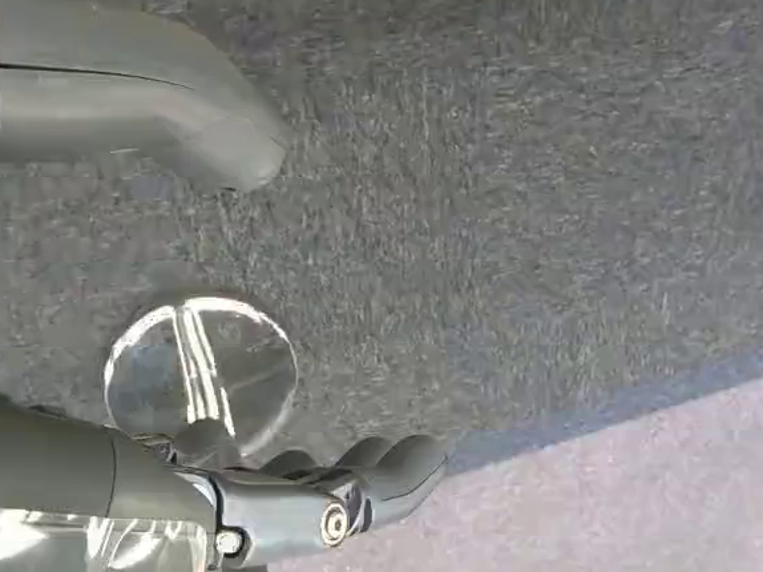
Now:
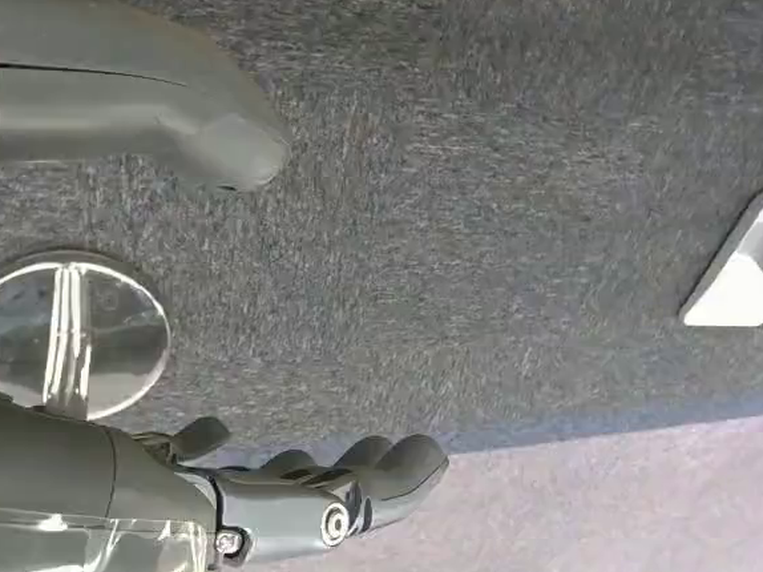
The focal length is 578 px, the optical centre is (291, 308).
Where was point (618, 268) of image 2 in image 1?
[745, 182]
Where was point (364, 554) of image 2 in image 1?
[537, 554]
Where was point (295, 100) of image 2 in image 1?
[367, 94]
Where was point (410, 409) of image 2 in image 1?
[551, 386]
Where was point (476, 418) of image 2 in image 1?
[625, 382]
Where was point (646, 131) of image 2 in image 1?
[740, 26]
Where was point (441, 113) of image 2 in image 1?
[515, 68]
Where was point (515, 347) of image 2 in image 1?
[649, 296]
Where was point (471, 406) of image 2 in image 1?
[616, 370]
